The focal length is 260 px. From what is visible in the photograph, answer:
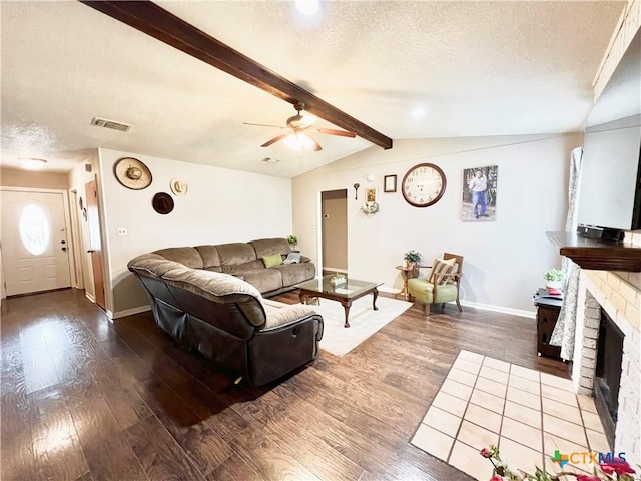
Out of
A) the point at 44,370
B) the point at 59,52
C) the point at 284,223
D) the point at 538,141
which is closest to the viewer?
the point at 59,52

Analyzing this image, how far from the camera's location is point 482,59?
6.05 feet

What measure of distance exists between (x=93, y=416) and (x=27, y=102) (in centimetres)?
280

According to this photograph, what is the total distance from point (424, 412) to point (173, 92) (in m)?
3.54

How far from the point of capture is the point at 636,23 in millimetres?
1084

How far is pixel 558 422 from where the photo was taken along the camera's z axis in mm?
1763

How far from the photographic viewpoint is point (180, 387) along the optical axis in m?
2.18

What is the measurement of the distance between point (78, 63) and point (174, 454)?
287cm

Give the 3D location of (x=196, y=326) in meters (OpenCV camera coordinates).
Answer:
(-1.17, 0.81, 2.46)

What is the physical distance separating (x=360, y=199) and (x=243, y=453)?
4.29m

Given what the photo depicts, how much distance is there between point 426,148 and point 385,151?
0.72 m

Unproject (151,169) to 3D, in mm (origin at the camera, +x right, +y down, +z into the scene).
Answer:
(-2614, -1094, 4035)

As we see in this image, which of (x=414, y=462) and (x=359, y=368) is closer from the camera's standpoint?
(x=414, y=462)

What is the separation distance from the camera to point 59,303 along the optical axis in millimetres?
4449

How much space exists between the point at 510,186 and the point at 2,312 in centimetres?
772

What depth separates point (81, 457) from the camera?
61.2 inches

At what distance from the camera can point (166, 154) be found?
4043 mm

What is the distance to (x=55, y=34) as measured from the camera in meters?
1.75

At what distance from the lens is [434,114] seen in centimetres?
310

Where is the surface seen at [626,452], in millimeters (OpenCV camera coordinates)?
(1440, 997, 1226)

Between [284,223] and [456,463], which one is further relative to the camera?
[284,223]

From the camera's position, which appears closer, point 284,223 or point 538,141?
point 538,141

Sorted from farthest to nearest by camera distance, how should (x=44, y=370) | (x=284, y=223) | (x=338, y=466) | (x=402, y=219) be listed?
(x=284, y=223) → (x=402, y=219) → (x=44, y=370) → (x=338, y=466)
